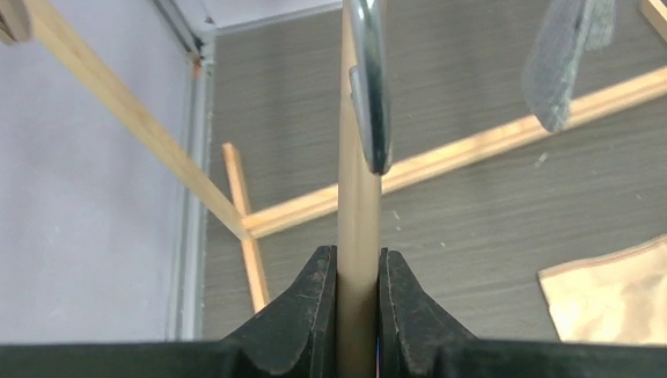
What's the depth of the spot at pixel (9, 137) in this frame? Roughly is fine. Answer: about 45 cm
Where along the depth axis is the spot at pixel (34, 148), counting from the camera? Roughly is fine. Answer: about 48 cm
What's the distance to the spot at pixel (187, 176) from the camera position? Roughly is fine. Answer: about 48 cm
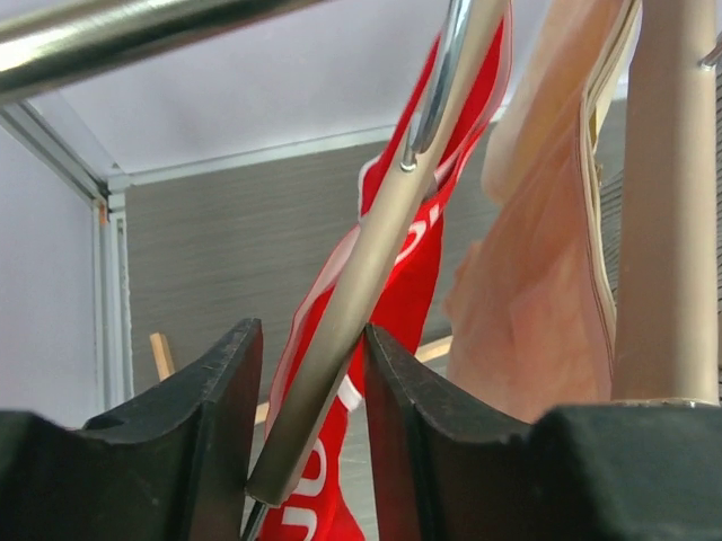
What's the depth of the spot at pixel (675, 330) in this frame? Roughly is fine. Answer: about 14 cm
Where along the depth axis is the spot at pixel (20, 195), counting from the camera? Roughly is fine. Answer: about 52 cm
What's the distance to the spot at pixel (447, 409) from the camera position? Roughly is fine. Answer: about 8 cm
